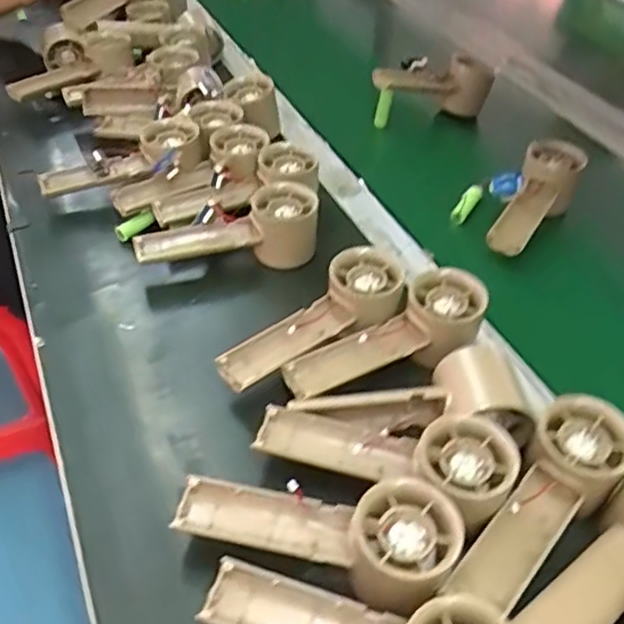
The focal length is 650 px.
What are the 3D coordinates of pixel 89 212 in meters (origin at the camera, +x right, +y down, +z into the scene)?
(-0.226, -0.101, 0.663)

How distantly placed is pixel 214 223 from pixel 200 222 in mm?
13

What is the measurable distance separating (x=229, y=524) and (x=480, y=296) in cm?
24.0

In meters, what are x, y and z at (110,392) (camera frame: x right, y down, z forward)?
(-0.149, 0.060, 0.483)

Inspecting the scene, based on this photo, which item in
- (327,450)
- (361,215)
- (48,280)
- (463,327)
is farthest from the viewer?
(361,215)

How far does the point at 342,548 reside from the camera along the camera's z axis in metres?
0.359

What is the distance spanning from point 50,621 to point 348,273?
167.0cm

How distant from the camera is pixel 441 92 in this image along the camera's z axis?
0.788m

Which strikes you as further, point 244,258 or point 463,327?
point 244,258

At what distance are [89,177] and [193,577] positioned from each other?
15.85 inches

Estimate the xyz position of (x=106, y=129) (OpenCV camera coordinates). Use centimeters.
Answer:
(-22.7, -20.1, 72.2)

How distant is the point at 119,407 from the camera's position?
472 millimetres

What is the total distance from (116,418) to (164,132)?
31.8 centimetres

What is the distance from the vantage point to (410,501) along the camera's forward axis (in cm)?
36.3

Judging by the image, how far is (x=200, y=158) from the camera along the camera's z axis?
63.5cm

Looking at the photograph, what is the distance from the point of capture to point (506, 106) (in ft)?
2.676

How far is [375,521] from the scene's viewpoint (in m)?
0.356

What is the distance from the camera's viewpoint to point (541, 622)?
0.339 m

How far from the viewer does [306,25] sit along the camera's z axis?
1.170 meters

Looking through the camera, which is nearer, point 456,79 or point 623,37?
point 456,79

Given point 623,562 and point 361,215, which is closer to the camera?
point 623,562

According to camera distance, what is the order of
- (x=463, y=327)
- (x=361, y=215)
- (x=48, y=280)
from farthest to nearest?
(x=361, y=215) > (x=48, y=280) > (x=463, y=327)

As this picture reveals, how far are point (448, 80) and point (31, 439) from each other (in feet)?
3.108
